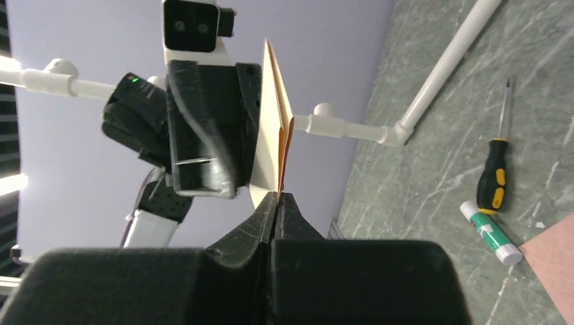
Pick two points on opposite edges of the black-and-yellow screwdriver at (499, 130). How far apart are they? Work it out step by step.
Physical size ≈ 16.1 cm
Endpoints: (488, 214), (507, 80)
Size in pixels = √((507 - 488)² + (214 - 80)²) = 135 px
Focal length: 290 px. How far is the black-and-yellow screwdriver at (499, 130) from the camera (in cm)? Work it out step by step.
Depth = focal length × physical size / size in pixels = 290 × 16.1 / 135 = 34.6 cm
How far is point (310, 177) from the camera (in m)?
0.813
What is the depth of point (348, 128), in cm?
52.2
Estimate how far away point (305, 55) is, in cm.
73.3
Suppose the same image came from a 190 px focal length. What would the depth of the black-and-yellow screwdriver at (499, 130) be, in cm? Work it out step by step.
Depth = focal length × physical size / size in pixels = 190 × 16.1 / 135 = 22.7 cm
